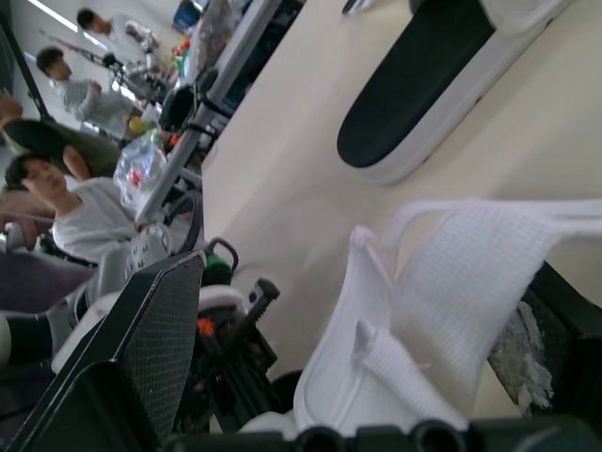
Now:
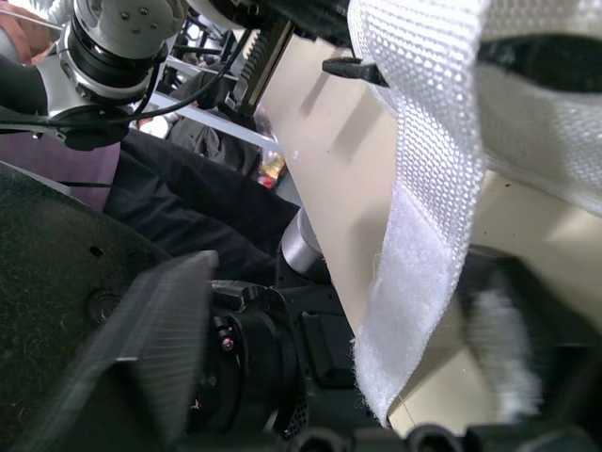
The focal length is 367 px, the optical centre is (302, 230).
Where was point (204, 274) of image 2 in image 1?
on the gripper
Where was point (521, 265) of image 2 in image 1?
on the gripper
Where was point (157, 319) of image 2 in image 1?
on the gripper
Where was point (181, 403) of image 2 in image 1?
on the gripper
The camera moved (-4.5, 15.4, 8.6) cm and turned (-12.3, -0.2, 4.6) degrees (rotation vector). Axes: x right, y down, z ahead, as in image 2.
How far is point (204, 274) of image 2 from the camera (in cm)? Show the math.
Match in image 1: it moves with the camera, so can't triangulate
Estimated depth ~ 9.7 cm
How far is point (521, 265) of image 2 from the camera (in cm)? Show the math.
Match in image 1: it moves with the camera, so can't triangulate
Estimated depth ~ 7.8 cm
